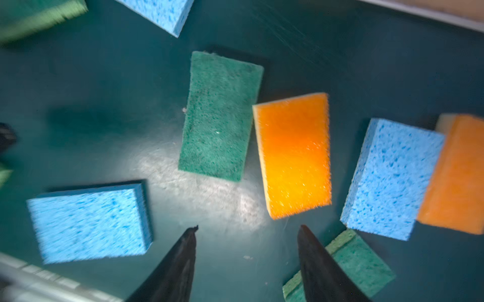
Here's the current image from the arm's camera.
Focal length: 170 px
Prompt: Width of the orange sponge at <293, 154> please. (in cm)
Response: 7.4 centimetres

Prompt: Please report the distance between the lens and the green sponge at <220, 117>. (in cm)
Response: 17.5 centimetres

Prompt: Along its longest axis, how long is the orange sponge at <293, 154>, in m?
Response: 0.115 metres

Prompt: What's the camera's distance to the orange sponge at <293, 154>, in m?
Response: 0.175 metres

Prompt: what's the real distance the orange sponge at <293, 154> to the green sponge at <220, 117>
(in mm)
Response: 83 millimetres

